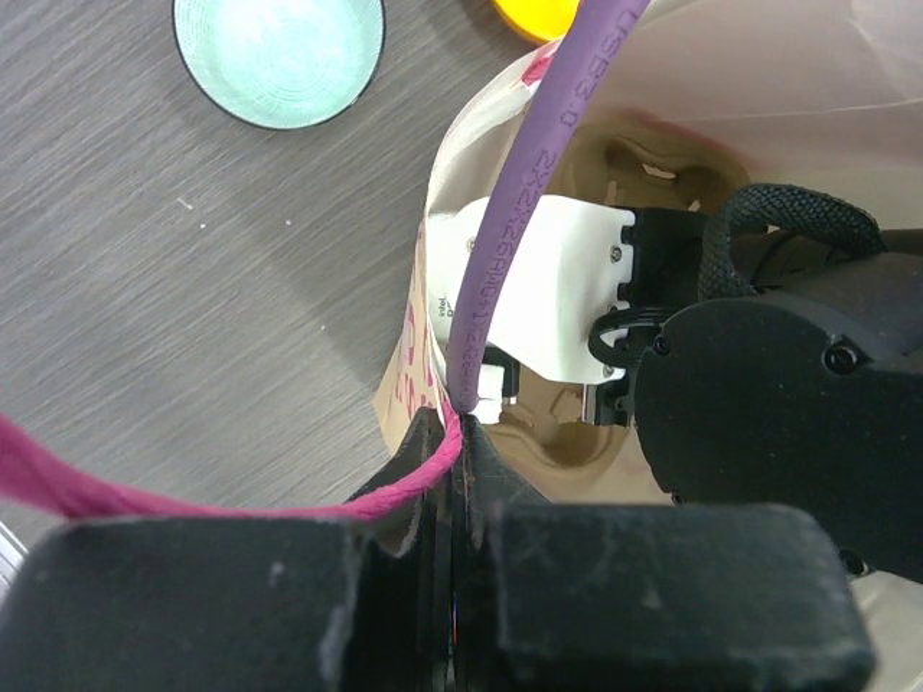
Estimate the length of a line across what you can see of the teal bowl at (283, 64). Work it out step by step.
True size ≈ 10.3 cm
Edge pixels: (185, 64), (377, 64)
Size in pixels = 377 - 185 = 192 px
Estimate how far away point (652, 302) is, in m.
0.202
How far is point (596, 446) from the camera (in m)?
0.334
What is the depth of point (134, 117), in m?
0.357
